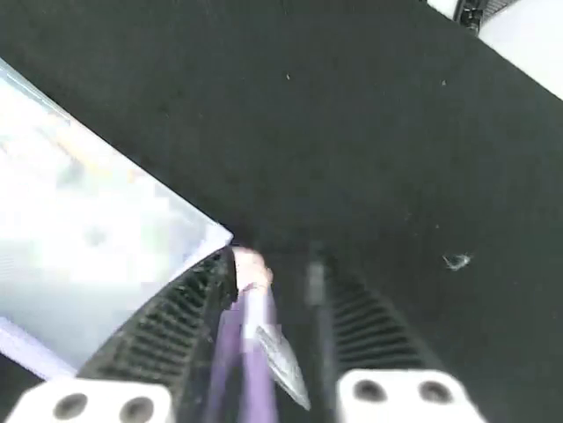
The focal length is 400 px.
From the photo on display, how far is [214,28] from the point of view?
0.268m

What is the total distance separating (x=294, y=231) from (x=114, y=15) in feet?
0.592

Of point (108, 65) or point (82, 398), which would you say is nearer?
point (82, 398)

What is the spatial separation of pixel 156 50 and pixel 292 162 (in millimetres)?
114

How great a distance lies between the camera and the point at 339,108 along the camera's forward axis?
284mm

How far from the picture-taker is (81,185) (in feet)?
0.795

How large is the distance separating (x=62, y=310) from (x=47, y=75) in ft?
0.465

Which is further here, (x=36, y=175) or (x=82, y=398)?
(x=36, y=175)

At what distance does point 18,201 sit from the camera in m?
0.233

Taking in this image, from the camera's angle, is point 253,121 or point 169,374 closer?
point 169,374

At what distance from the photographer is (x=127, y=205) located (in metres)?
0.247

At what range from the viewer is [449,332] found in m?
0.281

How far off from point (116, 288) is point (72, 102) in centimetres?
11.6

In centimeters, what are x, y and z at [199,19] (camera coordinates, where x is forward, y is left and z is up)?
(26.6, 5.2, 12.4)

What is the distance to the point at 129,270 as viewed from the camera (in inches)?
9.57

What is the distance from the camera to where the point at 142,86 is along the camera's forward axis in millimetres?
255

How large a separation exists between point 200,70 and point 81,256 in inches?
5.45

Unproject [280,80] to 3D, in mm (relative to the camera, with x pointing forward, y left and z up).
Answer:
(275, -2, 86)

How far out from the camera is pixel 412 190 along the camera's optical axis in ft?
0.936

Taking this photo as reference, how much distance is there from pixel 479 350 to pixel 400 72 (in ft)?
0.679

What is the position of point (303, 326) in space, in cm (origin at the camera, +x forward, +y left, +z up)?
(25.8, -1.8, -7.8)
